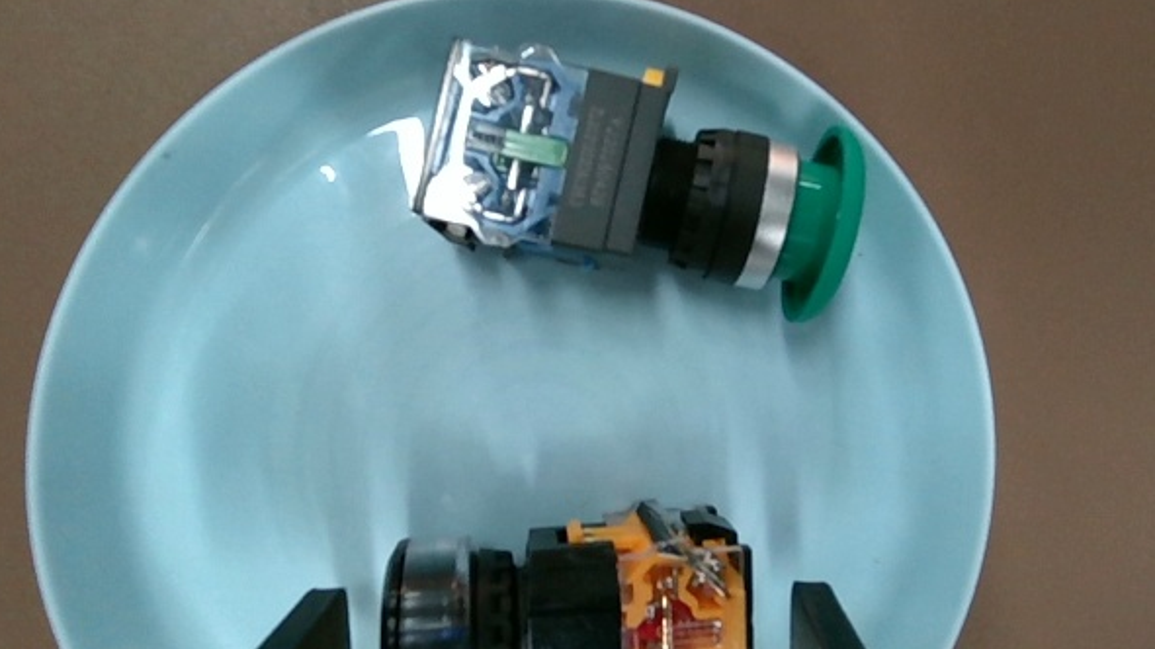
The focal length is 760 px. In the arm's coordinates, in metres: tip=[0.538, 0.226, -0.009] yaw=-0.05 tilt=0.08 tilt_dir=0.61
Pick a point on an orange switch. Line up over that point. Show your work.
Orange switch: at (577, 640)
Spot straight below the gripper: (574, 602)
Offset right in the image ≈ 0.001 m
Offset up in the image ≈ 0.006 m (measured parallel to the ground, though from here the point appears below the landing spot)
Image right, in the arm's axes = (cos(yaw), sin(yaw)) = (cos(-0.05), sin(-0.05)) = (0.999, -0.050)
Image up, in the arm's axes = (-sin(yaw), cos(yaw)) = (0.050, 0.999)
Move = offset right × image right + offset up × image up = 0.001 × (0.999, -0.050) + 0.006 × (0.050, 0.999) = (0.001, 0.006) m
Goal = tip + move = (0.538, 0.226) + (0.001, 0.006) = (0.539, 0.232) m
Distance to move = √(0.001² + 0.006²) = 0.006 m
Lined up before the move (within 0.02 m)? 0.006 < 0.02, so yes
